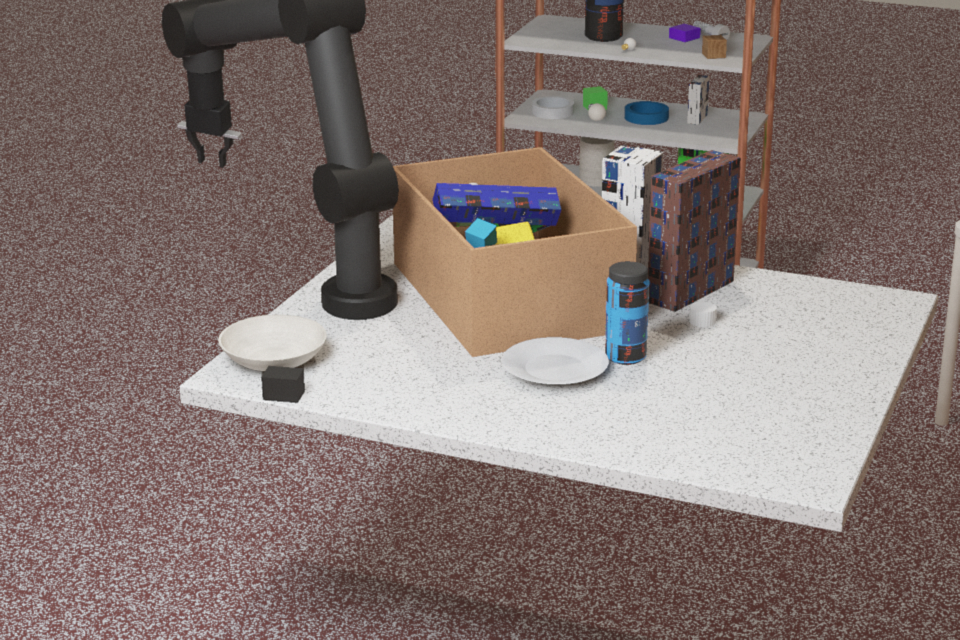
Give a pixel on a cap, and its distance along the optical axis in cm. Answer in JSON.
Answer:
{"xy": [703, 314], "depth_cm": 272.3}

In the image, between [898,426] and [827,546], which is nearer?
[827,546]

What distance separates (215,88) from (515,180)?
0.54 m

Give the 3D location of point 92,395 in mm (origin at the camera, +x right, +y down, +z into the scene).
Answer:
(-862, 168, 3995)

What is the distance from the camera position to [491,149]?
5.48 metres

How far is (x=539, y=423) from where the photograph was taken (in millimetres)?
2451

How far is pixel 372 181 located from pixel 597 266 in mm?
361

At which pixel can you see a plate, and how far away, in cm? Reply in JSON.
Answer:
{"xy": [555, 360], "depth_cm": 262.0}

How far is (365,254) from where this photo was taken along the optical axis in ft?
9.00

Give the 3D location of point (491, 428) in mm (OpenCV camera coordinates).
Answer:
(16, 147, 2439)

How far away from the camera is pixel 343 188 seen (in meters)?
2.67

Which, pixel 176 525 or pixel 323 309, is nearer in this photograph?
pixel 323 309

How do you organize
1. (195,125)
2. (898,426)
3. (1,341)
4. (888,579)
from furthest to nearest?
(1,341) > (898,426) > (888,579) > (195,125)

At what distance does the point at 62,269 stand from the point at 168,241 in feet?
1.01

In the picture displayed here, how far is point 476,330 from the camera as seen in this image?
2.62 m

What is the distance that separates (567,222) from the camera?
289.6cm

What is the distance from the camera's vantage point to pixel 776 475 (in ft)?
7.60

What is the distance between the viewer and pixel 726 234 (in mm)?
2830

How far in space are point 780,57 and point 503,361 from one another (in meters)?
4.03
